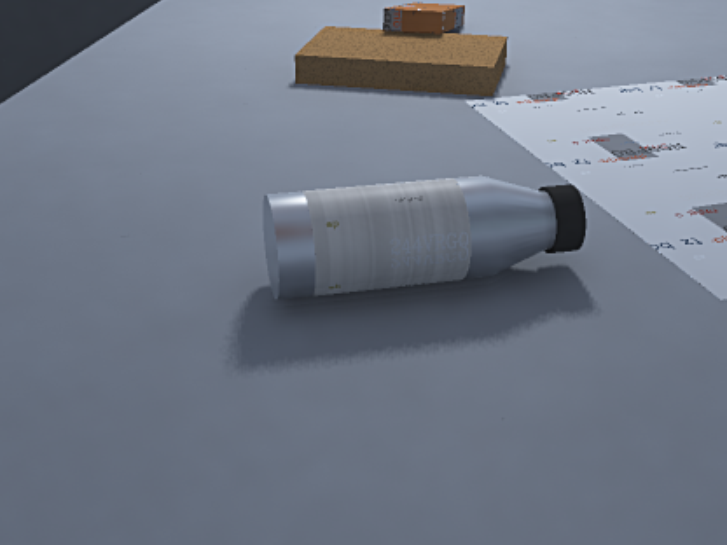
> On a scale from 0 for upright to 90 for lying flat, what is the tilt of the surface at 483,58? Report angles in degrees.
89°
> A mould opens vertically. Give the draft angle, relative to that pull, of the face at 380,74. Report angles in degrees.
0°
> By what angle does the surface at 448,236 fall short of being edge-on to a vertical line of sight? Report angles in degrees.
17°
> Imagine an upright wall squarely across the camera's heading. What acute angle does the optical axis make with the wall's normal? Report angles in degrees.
26°
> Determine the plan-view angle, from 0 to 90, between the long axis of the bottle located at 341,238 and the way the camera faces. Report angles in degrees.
78°
